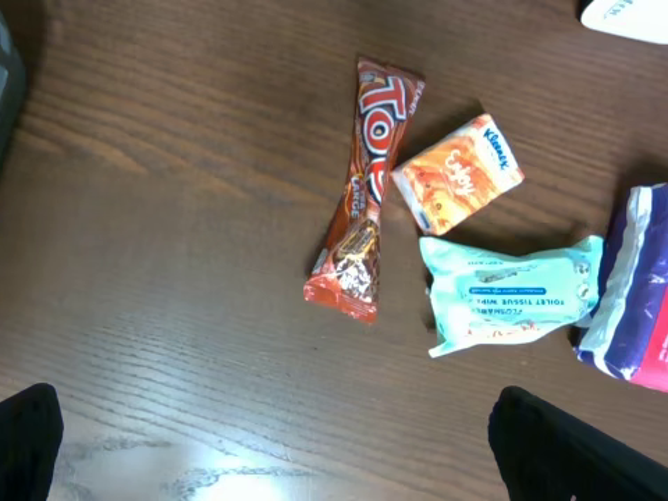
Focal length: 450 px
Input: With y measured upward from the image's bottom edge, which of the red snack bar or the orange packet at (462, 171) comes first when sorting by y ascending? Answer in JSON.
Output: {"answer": "the red snack bar"}
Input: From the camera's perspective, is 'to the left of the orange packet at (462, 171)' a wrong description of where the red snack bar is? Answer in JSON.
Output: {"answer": "no"}
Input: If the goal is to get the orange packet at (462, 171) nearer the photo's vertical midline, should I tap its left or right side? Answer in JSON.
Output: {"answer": "right"}
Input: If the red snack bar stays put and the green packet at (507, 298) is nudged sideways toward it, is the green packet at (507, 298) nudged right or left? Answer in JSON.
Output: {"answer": "left"}
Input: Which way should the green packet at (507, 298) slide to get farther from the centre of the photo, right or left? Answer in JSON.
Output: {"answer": "right"}
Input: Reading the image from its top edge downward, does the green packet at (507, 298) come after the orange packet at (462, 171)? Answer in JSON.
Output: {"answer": "yes"}
